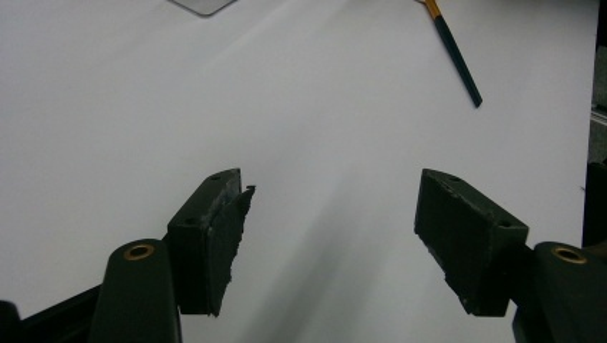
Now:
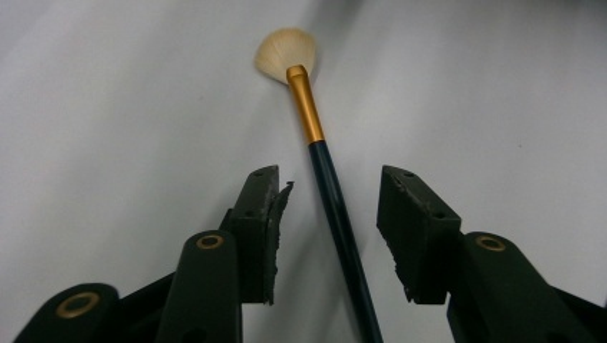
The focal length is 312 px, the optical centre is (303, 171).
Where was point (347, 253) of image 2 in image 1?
[453, 50]
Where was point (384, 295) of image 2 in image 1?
[469, 68]
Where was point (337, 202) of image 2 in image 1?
[448, 35]
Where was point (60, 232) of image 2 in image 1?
[335, 28]
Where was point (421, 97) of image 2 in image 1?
[485, 16]
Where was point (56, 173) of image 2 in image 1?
[331, 13]
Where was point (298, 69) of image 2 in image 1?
out of view
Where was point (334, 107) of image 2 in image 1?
[445, 13]
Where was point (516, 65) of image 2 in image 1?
[534, 13]
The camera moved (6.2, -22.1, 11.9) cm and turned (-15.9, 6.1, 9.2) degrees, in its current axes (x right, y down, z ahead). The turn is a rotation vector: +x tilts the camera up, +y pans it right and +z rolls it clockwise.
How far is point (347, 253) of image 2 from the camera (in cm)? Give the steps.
Same point in image 1: (453, 50)
Lens distortion: small
With the camera's turn undone = (453, 50) rotated by (15.9, -6.1, -9.2) degrees = (405, -80)
Disparity in y = -80 − 253 = -333 px
Pixels from centre = -80 − 171 = -251 px
Depth = (focal length × move down − pixels from centre × move ahead) ÷ disparity = (312 × (-22.1) − (-251) × 11.9) ÷ (-333) = (-6895.2 − (-2986.9)) ÷ (-333) = -3908.3 ÷ (-333) = 11.7 cm
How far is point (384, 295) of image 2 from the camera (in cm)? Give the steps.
Same point in image 1: (469, 68)
Lens distortion: small
With the camera's turn undone = (469, 68) rotated by (15.9, -6.1, -9.2) degrees = (423, -59)
Disparity in y = -59 − 295 = -354 px
Pixels from centre = -59 − 171 = -230 px
Depth = (focal length × move down − pixels from centre × move ahead) ÷ disparity = (312 × (-22.1) − (-230) × 11.9) ÷ (-354) = (-6895.2 − (-2737)) ÷ (-354) = -4158.2 ÷ (-354) = 11.7 cm
